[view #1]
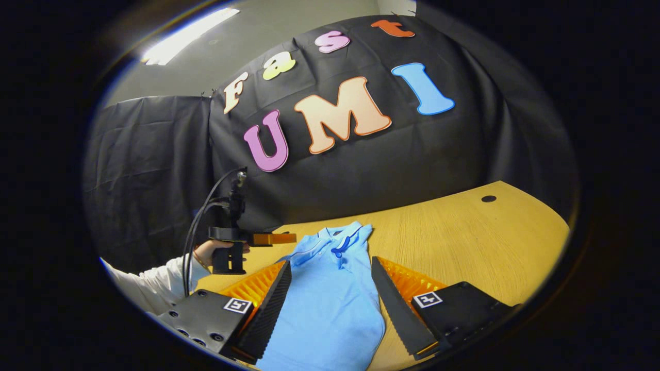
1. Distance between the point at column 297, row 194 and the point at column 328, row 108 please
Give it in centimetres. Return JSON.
{"answer_cm": 47.8}
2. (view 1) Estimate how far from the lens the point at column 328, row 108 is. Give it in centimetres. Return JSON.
{"answer_cm": 64.8}
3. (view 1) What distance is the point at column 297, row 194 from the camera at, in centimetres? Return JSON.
{"answer_cm": 78.6}
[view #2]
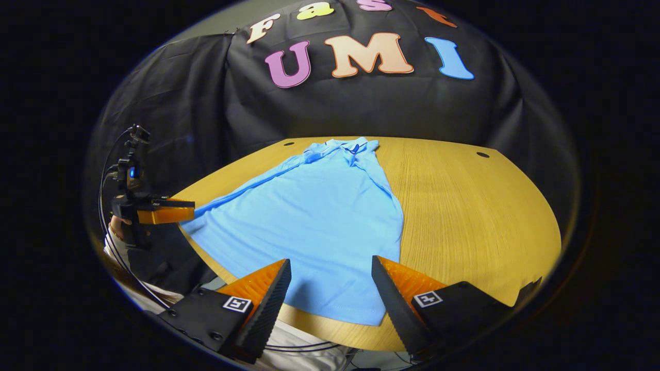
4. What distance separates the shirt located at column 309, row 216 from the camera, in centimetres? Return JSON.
{"answer_cm": 26.0}
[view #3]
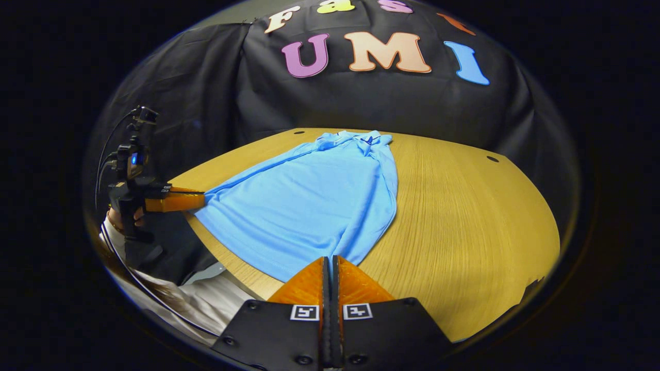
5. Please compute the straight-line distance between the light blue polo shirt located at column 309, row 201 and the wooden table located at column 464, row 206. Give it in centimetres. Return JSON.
{"answer_cm": 25.7}
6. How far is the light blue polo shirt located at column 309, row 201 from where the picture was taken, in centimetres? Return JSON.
{"answer_cm": 25.5}
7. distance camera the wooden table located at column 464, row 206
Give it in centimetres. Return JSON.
{"answer_cm": 20.1}
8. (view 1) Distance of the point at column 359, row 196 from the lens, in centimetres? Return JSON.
{"answer_cm": 69.0}
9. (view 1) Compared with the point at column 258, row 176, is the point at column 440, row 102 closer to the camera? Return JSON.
{"answer": true}
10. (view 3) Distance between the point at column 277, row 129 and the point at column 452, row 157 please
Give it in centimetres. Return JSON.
{"answer_cm": 90.1}
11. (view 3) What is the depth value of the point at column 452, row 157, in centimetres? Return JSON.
{"answer_cm": 39.3}
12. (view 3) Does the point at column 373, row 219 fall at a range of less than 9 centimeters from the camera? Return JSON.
{"answer": false}
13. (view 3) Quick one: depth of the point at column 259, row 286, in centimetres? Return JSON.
{"answer_cm": 12.8}
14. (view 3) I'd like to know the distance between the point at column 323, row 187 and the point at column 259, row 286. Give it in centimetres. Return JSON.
{"answer_cm": 20.5}
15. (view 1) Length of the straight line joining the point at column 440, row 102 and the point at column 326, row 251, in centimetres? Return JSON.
{"answer_cm": 76.7}
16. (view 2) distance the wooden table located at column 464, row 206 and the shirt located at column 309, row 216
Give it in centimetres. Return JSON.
{"answer_cm": 27.2}
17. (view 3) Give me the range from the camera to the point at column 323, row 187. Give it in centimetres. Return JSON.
{"answer_cm": 28.6}
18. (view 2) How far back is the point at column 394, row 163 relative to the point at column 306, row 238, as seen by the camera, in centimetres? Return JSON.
{"answer_cm": 19.4}
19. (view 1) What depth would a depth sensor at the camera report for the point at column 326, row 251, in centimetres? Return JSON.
{"answer_cm": 44.6}
